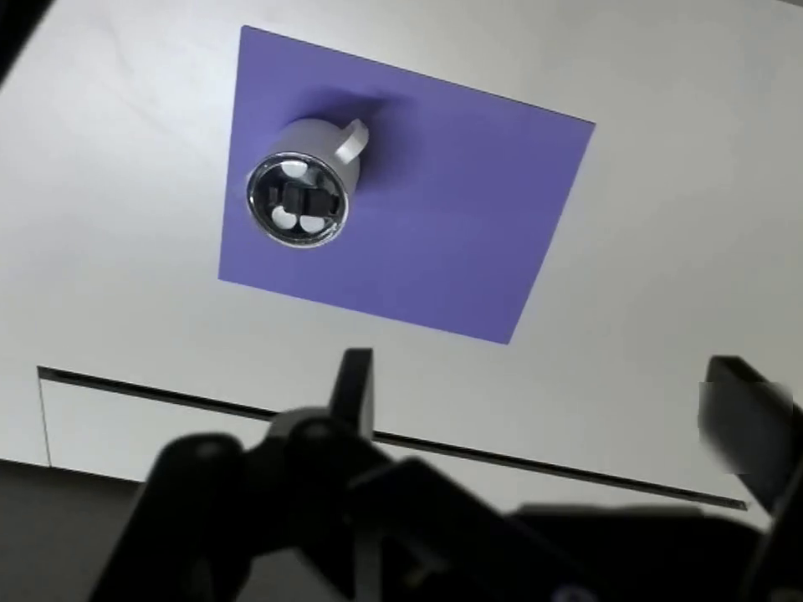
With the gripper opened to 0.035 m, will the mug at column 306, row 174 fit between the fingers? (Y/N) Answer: N.
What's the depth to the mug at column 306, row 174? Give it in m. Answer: 0.511
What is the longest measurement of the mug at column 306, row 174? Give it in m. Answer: 0.114
